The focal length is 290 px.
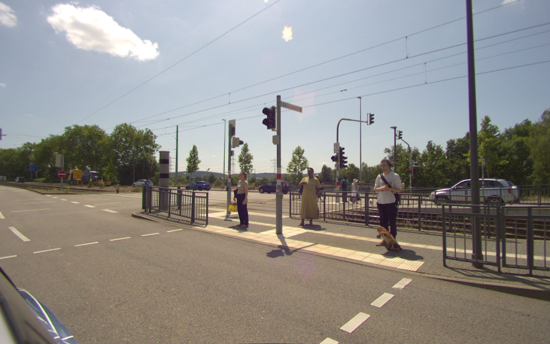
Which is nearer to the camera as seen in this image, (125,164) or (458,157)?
(458,157)

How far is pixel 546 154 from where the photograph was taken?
4453 cm

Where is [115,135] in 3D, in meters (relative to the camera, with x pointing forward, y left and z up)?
(67.30, 36.50, 8.04)

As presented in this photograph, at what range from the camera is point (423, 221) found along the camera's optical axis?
743 cm

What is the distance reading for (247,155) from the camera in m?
50.0

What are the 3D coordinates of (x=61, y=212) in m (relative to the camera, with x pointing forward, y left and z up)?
(12.01, 8.79, -1.69)

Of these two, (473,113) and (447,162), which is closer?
(473,113)

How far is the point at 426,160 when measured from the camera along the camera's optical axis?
59.7m

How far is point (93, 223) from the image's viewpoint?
869 centimetres

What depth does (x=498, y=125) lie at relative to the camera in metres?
29.0

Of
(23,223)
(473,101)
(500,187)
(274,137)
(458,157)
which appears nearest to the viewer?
(473,101)

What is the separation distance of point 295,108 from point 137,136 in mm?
67844

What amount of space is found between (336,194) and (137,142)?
66.9 meters

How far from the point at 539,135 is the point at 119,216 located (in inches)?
2456

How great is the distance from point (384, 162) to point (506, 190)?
13.6m

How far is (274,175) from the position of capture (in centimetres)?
729

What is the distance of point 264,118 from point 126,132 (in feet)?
222

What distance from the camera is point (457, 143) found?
54773 millimetres

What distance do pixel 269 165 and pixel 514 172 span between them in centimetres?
5747

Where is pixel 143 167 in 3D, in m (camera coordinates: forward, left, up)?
(64.65, 28.71, 0.80)

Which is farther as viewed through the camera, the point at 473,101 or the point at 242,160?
the point at 242,160

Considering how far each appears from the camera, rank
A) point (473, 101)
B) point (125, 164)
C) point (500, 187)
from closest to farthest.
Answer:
point (473, 101), point (500, 187), point (125, 164)

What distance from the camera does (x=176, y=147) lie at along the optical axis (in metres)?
58.5
